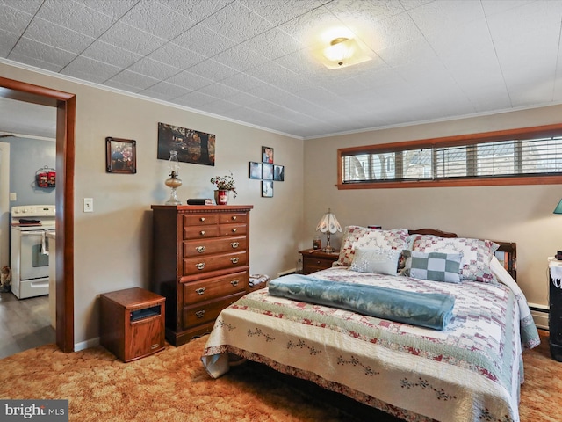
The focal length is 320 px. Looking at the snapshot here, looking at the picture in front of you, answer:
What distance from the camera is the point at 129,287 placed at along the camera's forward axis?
10.1 feet

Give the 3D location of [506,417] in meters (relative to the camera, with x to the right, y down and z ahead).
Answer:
(0.92, 0.85, 1.29)

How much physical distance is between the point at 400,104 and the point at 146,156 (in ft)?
8.73

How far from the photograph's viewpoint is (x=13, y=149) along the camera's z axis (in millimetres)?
4750

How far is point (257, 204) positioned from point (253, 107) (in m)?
1.38

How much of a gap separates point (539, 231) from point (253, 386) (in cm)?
319

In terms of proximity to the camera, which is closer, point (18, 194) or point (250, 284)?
point (250, 284)

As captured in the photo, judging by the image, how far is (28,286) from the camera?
172 inches

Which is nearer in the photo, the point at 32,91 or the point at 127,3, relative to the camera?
the point at 127,3

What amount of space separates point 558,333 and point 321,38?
3.00 m

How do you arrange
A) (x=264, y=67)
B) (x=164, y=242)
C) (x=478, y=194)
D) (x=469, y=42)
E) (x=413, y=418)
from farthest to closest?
(x=478, y=194) → (x=164, y=242) → (x=264, y=67) → (x=469, y=42) → (x=413, y=418)

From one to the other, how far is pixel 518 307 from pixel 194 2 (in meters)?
3.20

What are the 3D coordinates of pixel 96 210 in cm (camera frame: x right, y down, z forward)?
(-166, 0, 283)

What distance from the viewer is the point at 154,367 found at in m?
2.47

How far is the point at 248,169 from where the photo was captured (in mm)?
4211

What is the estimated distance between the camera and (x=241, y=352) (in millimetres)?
2215

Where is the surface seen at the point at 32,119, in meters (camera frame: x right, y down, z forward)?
(-3.08, -1.14, 3.90)

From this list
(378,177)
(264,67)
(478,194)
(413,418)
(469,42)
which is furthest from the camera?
(378,177)

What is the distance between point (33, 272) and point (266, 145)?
3.74 metres

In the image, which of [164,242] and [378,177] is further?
[378,177]

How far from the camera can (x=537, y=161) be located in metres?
3.28

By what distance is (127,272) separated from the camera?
305 centimetres

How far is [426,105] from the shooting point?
3.30 meters
